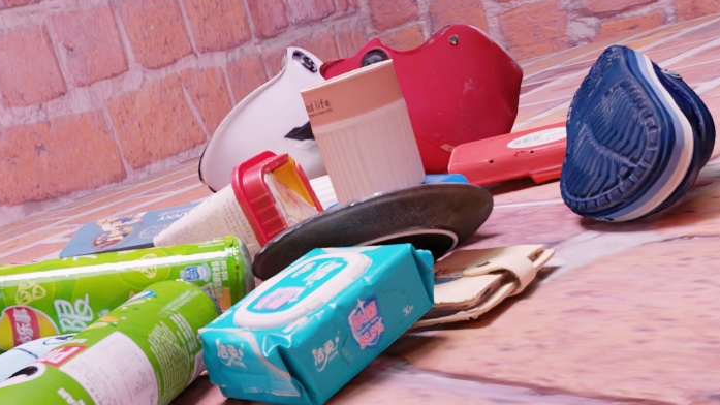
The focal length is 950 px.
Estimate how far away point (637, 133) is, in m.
0.701
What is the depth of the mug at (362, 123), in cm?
82.2
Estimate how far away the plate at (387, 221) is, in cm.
67.7
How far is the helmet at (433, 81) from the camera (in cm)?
111.7
